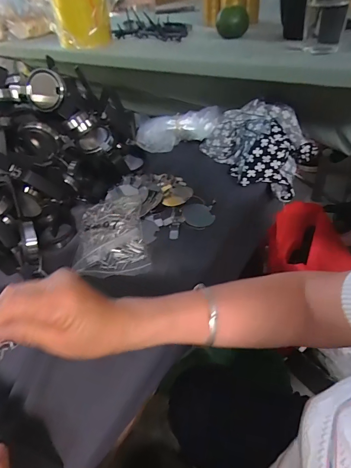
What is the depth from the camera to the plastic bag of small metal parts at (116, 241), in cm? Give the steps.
Edges: (110, 199), (110, 276)
Actual size parallel to the image plane ≈ 12.1 cm
Size in the image = 276 − 199 = 77 px
Focal length ≈ 320 px
Distance = focal length × actual size / size in the image = 320 × 12.1 / 77 = 50.3 cm
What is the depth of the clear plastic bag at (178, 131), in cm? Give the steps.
Edges: (136, 136), (220, 120)
Actual size parallel to the image plane ≈ 18.8 cm
Size in the image = √((220 − 136)² + (136 − 120)²) = 86 px
Distance = focal length × actual size / size in the image = 320 × 18.8 / 86 = 70.0 cm
